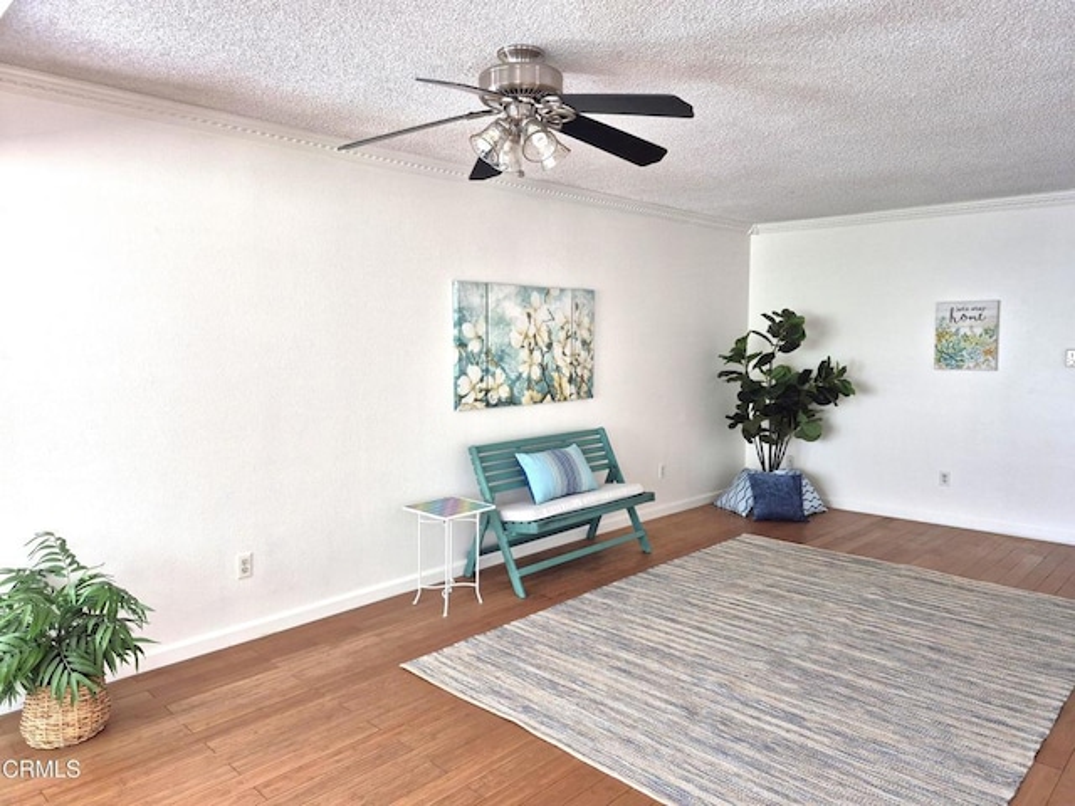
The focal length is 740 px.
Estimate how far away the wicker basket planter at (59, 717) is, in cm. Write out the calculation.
Endpoints: (20, 716), (110, 716)
Actual span: about 30.6 cm
Span in the image = 110 - 20 = 90 px
Depth = focal length * actual span / span in the image = 740 * 30.6 / 90 = 251.6 cm
